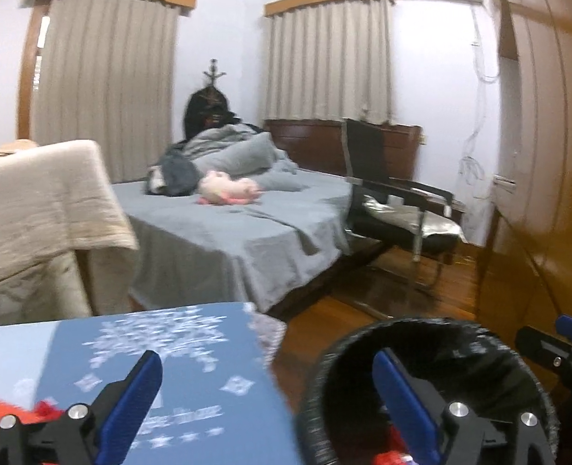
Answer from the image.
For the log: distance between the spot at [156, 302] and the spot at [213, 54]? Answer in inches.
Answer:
Straight-line distance, the spot at [156, 302] to the spot at [213, 54]: 114.8 inches.
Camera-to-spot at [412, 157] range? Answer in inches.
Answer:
The spot at [412, 157] is at a depth of 87.3 inches.
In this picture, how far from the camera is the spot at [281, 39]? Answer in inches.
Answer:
The camera is separated from the spot at [281, 39] by 105.6 inches.
